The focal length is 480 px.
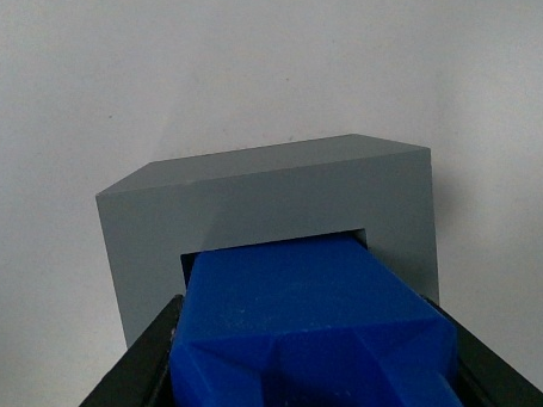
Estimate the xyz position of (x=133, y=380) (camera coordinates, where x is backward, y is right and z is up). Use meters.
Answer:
(-0.070, -0.021, -0.026)

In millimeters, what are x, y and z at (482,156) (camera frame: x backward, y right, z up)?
(-214, 93, 21)

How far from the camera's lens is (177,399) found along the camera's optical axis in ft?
0.235

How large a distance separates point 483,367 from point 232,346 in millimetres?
40

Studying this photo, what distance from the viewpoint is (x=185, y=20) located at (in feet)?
0.631

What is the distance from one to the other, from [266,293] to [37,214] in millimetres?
148

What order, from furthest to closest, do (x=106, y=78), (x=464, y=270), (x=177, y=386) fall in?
(x=464, y=270)
(x=106, y=78)
(x=177, y=386)

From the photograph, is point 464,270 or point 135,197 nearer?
point 135,197

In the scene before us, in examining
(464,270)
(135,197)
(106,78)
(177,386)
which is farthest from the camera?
(464,270)

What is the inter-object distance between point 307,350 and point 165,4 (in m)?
0.165

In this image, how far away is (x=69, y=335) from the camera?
0.209m

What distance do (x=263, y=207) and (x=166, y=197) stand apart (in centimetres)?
2.4

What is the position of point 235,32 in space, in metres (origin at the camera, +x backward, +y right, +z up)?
(-0.195, -0.015, 0.070)

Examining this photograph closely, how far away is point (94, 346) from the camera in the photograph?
0.691ft

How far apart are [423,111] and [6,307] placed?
201mm

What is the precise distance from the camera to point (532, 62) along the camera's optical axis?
0.688 feet

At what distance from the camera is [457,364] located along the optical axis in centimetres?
7.6

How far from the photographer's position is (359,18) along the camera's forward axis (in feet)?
0.652

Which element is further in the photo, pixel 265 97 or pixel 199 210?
pixel 265 97

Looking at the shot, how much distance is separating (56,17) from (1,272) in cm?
11.1

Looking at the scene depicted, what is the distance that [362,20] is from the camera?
19.9 cm

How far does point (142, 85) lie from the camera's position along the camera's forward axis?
195 millimetres

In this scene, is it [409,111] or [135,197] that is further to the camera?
[409,111]
